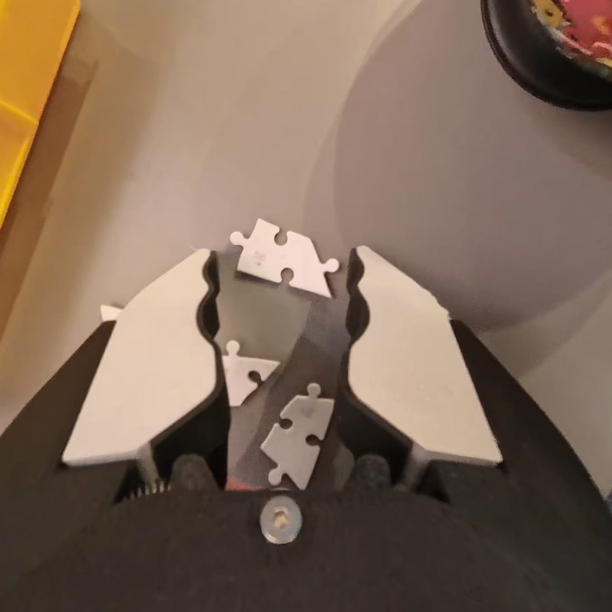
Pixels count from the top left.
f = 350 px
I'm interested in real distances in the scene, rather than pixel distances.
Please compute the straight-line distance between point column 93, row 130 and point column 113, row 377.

11.7 cm

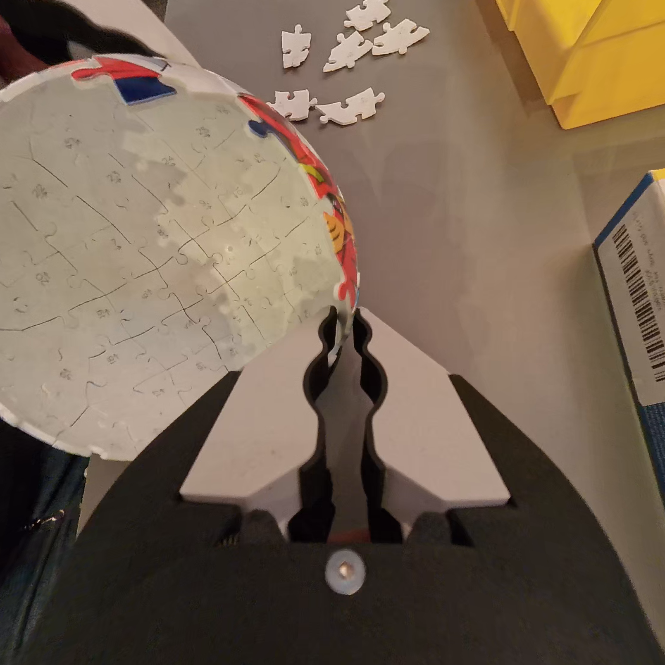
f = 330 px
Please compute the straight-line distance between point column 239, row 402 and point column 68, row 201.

9.8 cm

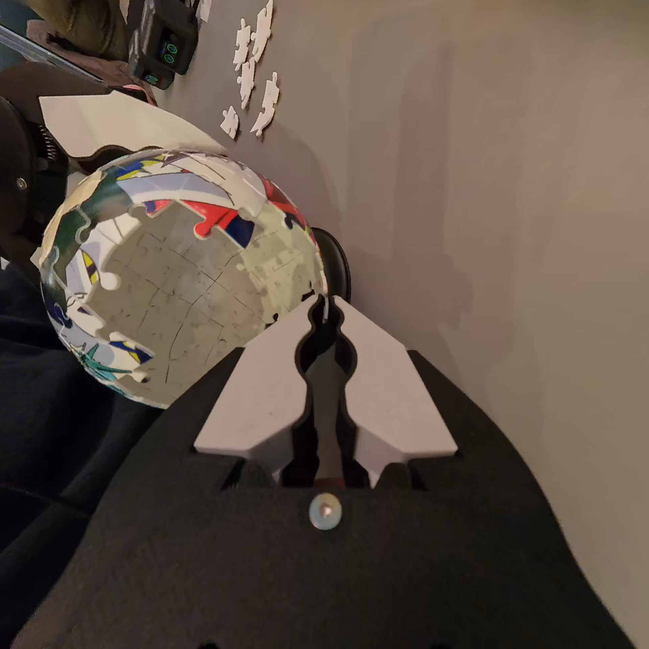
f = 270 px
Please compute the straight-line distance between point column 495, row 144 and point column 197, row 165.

11.6 cm

